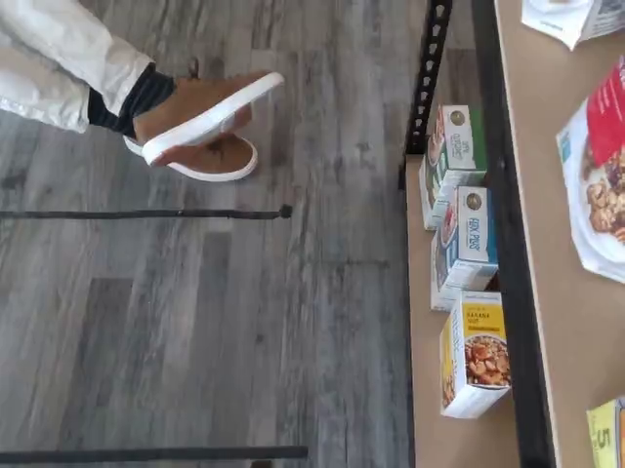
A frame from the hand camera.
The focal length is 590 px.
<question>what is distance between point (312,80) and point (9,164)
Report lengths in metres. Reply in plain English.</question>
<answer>It's about 0.70 m.</answer>
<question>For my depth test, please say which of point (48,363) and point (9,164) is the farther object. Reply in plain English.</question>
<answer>I think point (9,164).</answer>
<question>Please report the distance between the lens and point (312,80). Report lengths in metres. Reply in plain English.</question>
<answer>Its depth is about 1.38 m.</answer>
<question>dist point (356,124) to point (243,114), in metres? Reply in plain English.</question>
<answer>Roughly 0.29 m.</answer>
